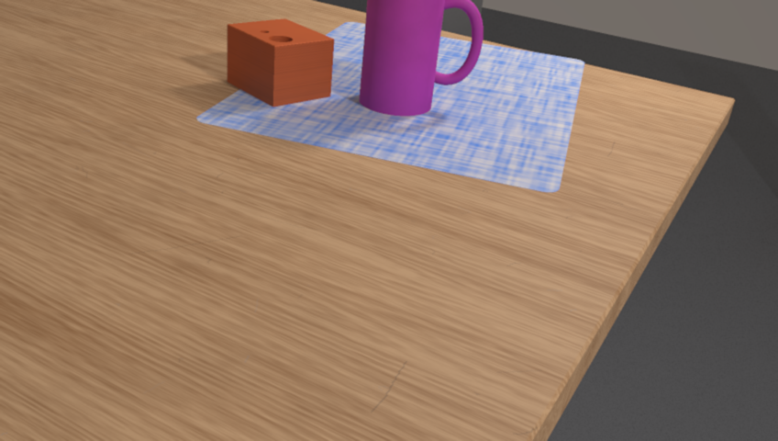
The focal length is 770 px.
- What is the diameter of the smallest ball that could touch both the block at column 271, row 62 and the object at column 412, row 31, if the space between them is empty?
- approximately 2.5 cm
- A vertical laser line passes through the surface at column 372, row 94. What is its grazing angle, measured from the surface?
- approximately 0 deg
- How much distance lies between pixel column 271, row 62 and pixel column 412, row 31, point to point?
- approximately 11.9 cm
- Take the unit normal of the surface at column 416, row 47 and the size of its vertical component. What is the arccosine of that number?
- approximately 90 deg
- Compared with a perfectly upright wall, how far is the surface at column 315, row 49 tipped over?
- approximately 0 deg
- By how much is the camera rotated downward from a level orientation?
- approximately 27 deg
